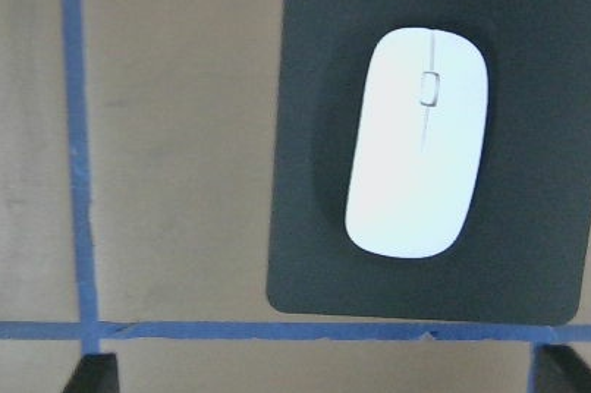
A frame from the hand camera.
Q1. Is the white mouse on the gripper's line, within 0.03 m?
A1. no

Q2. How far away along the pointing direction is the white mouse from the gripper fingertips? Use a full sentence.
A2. Ignoring sideways offset, the white mouse is ahead of the fingertips along the gripper's axis by 0.162 m.

